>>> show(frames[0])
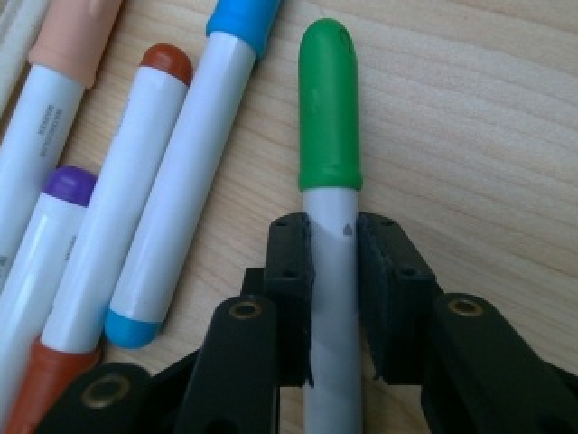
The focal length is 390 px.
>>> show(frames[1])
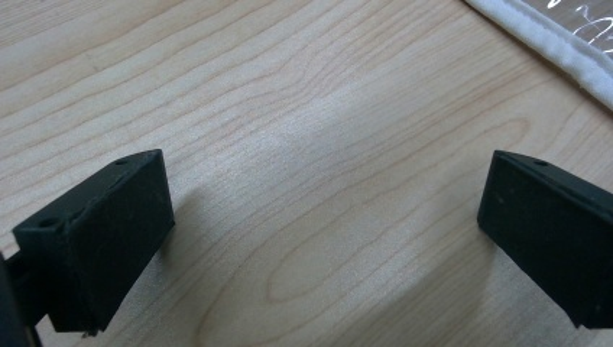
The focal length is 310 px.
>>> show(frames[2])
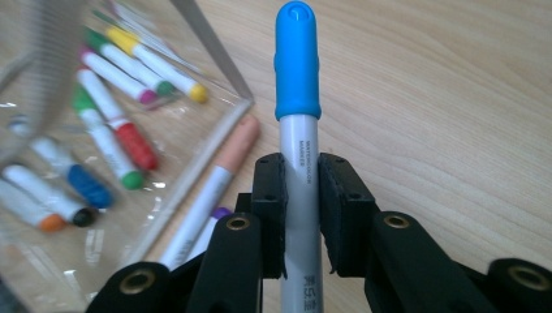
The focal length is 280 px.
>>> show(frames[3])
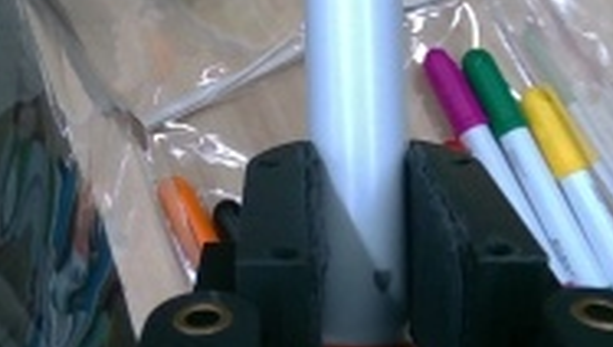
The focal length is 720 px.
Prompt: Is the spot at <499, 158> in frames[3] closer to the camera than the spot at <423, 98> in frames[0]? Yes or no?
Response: No

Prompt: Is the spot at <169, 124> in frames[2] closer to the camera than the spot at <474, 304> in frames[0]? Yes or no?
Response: No

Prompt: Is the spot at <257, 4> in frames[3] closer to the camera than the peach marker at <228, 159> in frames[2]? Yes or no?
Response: No

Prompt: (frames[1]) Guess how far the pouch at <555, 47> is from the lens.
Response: About 11.3 centimeters

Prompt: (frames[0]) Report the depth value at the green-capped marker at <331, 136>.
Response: About 8.5 centimeters

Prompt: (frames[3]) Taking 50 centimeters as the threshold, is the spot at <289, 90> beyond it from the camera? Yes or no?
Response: No

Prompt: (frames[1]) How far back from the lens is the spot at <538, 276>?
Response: About 6.5 centimeters

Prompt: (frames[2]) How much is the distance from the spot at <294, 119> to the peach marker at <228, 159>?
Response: About 11.0 centimeters

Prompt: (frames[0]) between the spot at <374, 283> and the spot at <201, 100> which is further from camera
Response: The spot at <201, 100>

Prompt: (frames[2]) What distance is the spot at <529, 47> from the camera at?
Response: About 22.2 centimeters

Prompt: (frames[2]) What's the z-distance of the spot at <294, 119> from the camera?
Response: About 11.0 centimeters

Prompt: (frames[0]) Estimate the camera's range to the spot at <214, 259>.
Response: About 11.7 centimeters

